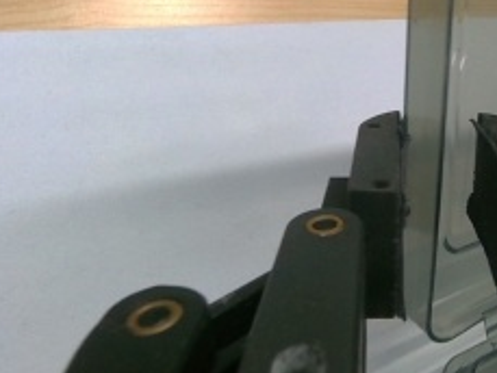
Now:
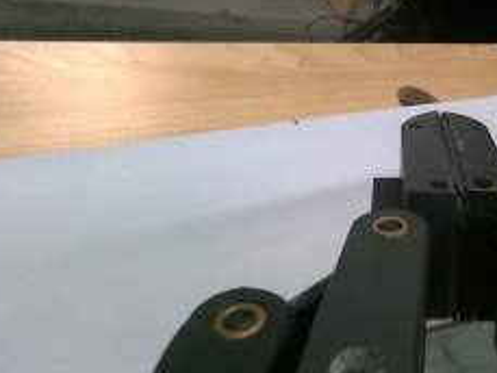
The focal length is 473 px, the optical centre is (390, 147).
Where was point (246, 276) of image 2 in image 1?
hidden
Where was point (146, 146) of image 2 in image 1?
[245, 31]
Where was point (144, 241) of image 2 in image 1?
[245, 140]
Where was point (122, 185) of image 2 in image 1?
[219, 72]
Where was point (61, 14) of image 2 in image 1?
out of view
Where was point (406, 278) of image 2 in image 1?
on the gripper
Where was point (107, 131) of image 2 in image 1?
[198, 16]
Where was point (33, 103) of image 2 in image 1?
out of view
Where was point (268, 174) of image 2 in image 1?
[383, 77]
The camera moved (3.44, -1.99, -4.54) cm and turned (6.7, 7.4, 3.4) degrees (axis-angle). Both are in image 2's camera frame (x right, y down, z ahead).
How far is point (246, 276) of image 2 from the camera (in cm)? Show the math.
Match in image 1: hidden, so can't triangulate
Estimated depth ≈ 20.5 cm
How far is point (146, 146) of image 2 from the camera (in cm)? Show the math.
Match in image 1: (245, 31)
Lens distortion: small
Corrected for the turn = (245, 31) rotated by (-6.7, -7.4, -3.4) degrees = (174, 95)
Parallax in y = 95 − 146 = -51 px
Pixels from centre = 95 − 147 = -52 px
Depth = (focal length × move down − pixels from centre × move ahead) ÷ parallax = (473 × (-1.99) − (-52) × (-4.54)) ÷ (-51) = (-941.27 − 236.08) ÷ (-51) = -1177.35 ÷ (-51) = 23.1 cm
